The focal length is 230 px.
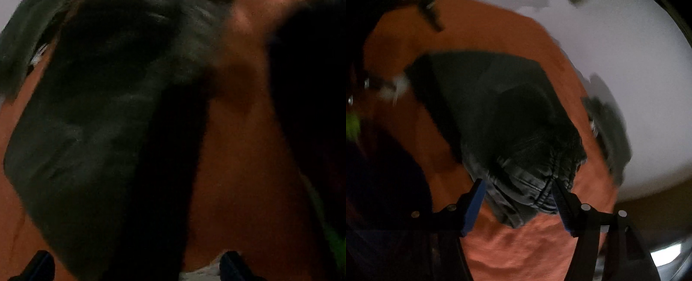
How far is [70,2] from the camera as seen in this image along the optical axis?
58.0 centimetres

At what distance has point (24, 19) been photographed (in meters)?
0.513

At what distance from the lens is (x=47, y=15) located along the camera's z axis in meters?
0.549

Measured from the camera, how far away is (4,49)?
18.93 inches

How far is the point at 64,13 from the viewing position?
22.72 inches
